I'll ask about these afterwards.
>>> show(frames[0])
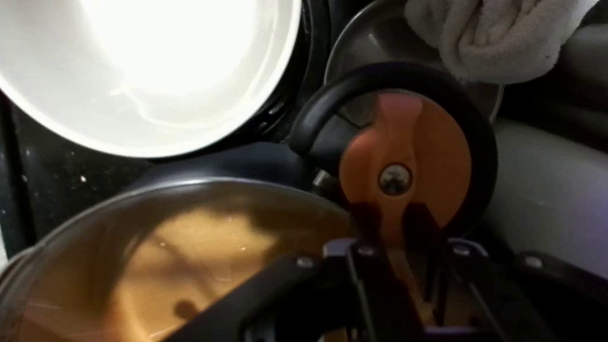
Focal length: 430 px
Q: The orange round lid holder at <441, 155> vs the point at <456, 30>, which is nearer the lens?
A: The orange round lid holder at <441, 155>
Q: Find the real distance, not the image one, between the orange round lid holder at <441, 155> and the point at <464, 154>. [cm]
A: Approx. 0.9 cm
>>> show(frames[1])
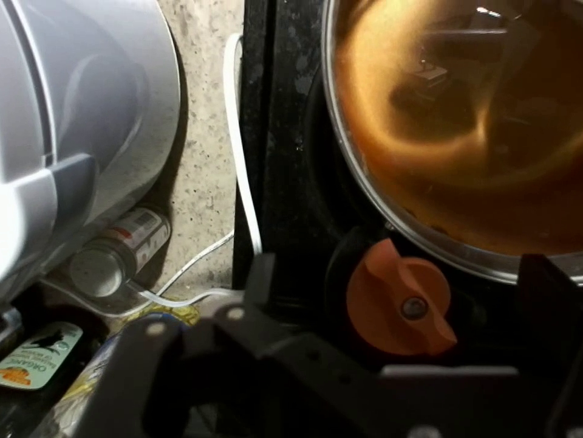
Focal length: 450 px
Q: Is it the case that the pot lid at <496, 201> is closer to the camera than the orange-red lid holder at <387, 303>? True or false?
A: False
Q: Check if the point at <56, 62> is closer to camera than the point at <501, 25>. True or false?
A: True
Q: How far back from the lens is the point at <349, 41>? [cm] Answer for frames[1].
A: Approx. 30.9 cm
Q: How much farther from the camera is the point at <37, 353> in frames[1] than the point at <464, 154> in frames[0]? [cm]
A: 26.3 cm
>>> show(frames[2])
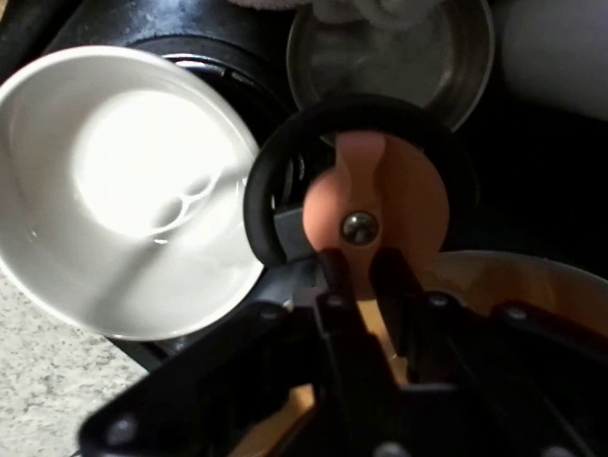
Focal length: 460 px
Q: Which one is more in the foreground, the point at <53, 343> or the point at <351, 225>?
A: The point at <351, 225>
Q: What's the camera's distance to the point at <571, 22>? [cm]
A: Approx. 20.3 cm
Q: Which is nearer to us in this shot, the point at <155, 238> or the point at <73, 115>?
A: The point at <73, 115>
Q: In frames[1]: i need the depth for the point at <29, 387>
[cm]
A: Approx. 38.8 cm
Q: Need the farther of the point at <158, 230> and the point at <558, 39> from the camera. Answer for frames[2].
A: The point at <158, 230>
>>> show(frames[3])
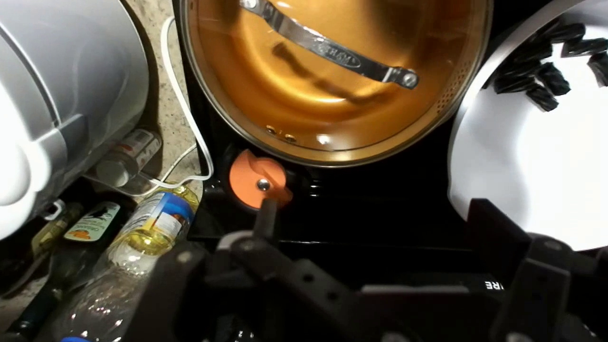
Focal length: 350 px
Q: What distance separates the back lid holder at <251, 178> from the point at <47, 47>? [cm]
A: Approx. 19.9 cm
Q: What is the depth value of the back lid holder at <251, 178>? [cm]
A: Approx. 31.0 cm
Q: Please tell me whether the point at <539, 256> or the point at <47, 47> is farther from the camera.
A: The point at <47, 47>
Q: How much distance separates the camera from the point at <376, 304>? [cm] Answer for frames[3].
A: Approx. 8.7 cm
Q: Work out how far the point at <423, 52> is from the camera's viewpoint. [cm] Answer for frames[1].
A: Approx. 31.3 cm
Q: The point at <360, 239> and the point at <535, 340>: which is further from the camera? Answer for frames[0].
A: The point at <360, 239>
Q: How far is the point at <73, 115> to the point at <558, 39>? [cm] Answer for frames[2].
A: Approx. 24.9 cm
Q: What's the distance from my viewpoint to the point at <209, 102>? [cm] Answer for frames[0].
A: Approx. 25.6 cm
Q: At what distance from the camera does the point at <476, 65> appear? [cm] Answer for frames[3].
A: Approx. 27.5 cm
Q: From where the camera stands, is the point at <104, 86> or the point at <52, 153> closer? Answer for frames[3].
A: The point at <52, 153>
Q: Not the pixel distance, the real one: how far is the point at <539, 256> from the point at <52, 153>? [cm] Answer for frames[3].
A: Approx. 33.8 cm
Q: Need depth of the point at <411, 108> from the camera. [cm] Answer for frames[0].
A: Approx. 15.2 cm
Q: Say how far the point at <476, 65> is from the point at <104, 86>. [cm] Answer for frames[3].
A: Approx. 34.9 cm
